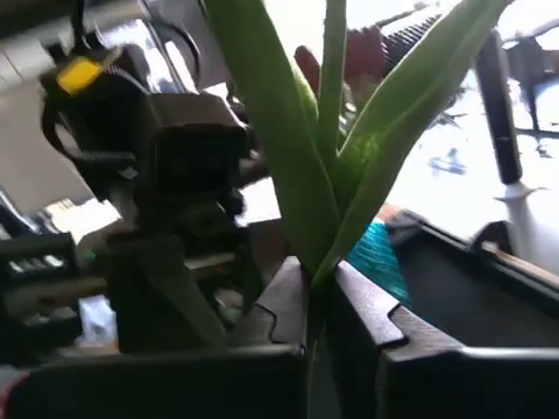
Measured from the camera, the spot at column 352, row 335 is 7 cm away.
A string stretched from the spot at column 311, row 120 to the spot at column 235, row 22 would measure 3 cm.
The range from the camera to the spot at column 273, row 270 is 19 cm.
